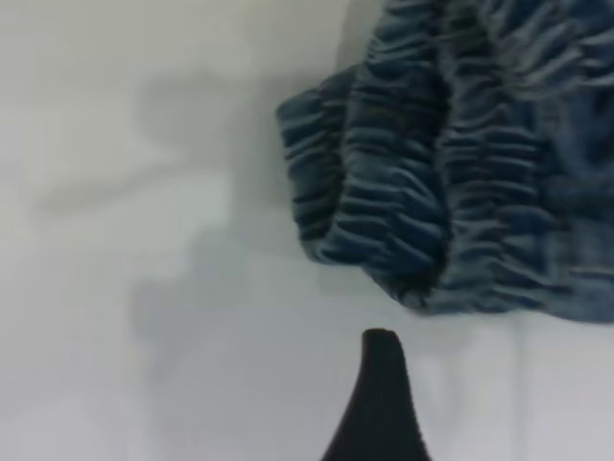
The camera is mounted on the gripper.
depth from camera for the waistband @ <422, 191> Approximately 20.6 cm.
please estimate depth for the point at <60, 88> Approximately 22.4 cm.
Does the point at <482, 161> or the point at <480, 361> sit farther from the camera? The point at <480, 361>.
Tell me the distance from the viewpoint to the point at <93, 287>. Approximately 23.0 cm.
